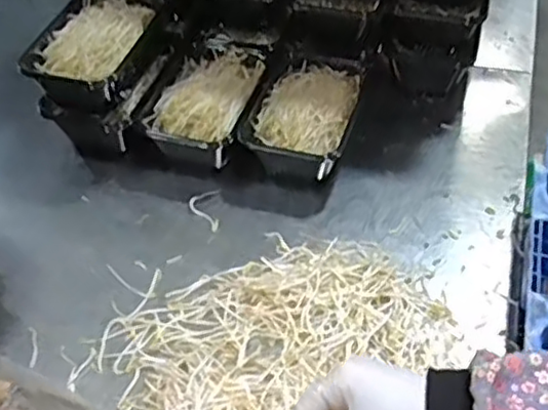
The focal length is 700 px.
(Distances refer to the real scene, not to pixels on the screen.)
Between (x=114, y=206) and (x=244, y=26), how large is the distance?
293 millimetres

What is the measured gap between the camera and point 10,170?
905 millimetres

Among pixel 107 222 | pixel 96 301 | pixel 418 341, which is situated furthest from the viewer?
pixel 107 222

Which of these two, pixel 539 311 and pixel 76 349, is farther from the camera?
pixel 76 349

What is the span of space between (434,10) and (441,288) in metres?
0.35

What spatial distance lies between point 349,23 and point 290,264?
12.79 inches

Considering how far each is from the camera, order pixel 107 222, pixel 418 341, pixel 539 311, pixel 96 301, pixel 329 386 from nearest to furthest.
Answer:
pixel 329 386 < pixel 539 311 < pixel 418 341 < pixel 96 301 < pixel 107 222

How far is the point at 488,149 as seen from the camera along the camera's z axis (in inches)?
33.75

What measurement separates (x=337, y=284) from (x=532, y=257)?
0.19m

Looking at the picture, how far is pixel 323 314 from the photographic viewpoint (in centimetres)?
69.4

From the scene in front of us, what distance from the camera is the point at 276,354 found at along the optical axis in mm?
674

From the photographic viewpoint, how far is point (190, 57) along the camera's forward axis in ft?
2.98

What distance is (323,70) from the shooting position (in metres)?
0.88

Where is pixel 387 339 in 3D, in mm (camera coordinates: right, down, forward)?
(111, 132, 671)

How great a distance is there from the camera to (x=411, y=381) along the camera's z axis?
45.0cm

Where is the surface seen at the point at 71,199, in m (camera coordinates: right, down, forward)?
(-0.241, -0.006, 0.842)

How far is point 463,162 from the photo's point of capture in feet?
2.78

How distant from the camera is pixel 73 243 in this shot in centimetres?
79.7

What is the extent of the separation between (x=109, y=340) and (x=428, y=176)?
408mm

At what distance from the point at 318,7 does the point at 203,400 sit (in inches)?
19.72

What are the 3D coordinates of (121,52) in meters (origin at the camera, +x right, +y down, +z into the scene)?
(-0.175, -0.175, 0.817)

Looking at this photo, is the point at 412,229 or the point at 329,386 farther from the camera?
the point at 412,229
